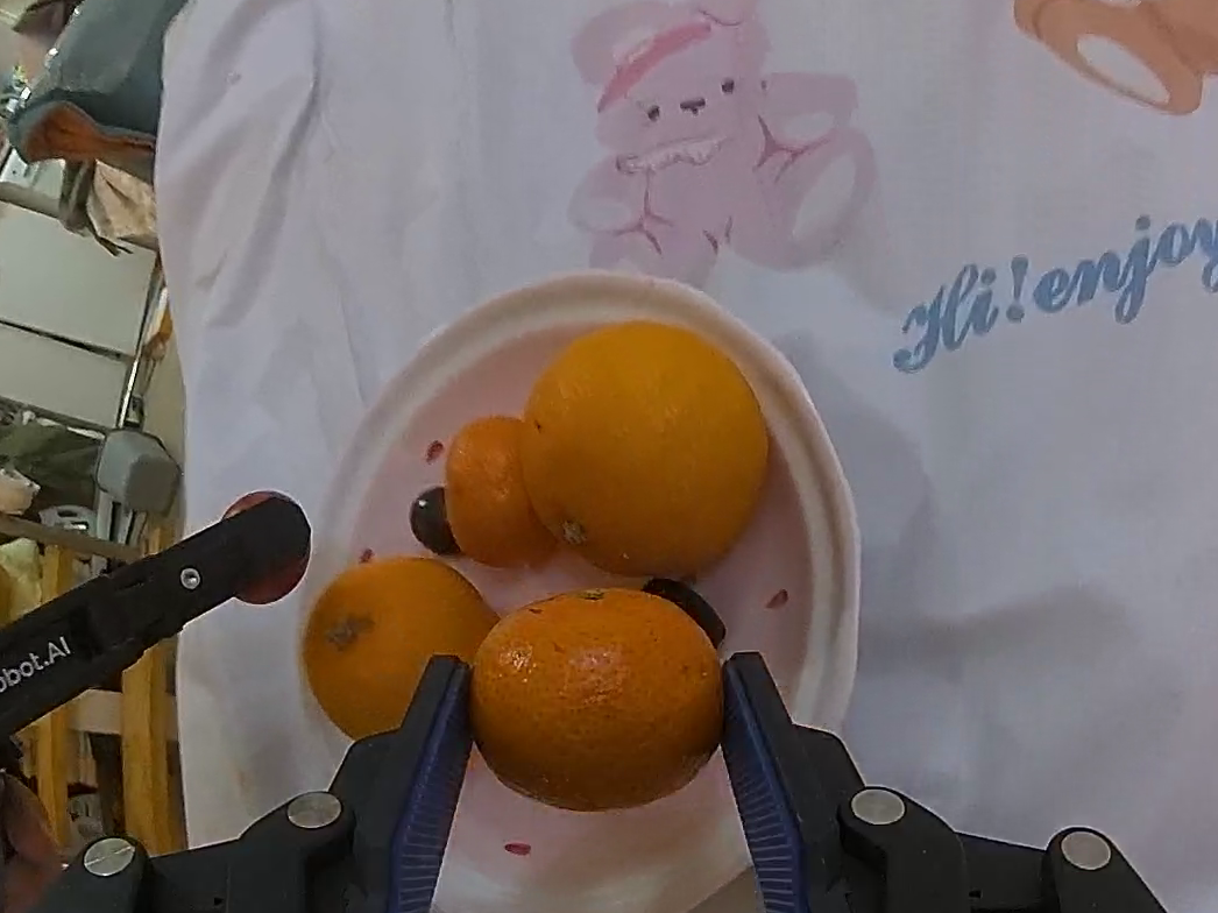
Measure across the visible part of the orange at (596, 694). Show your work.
Real size ≈ 3.6 cm
Edges: (596, 589), (596, 809)
Size in the image = 809 − 589 = 220 px
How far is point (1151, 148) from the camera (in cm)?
12.4
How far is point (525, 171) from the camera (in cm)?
25.9
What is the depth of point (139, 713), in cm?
123.6
